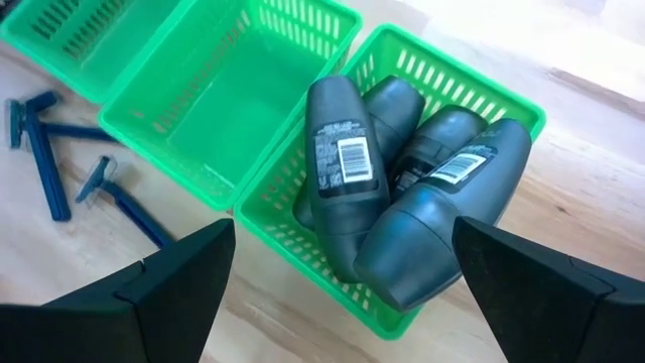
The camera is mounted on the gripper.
Looking at this photo, would you say pixel (415,39) is nearer to the camera than pixel (402,263)?
Answer:
no
what is distance of pixel (324,84) to the camera
Use cm.
Answer:
17.7 centimetres
Give the depth of pixel (584,140) relative to the camera. Use cm.
Answer:
22.8 centimetres
